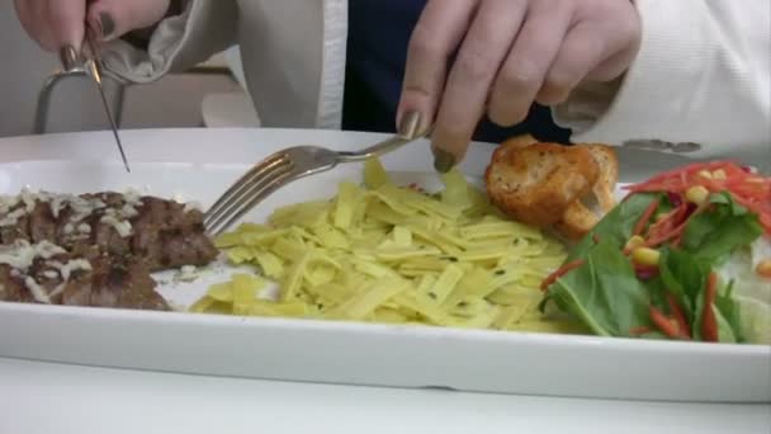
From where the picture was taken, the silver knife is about sixty-eight centimetres away.
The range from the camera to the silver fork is sixty-six centimetres.
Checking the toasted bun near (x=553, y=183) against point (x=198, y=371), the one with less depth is point (x=198, y=371).
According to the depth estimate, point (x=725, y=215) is fifty-nine centimetres from the camera.
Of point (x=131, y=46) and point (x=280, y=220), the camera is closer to point (x=280, y=220).
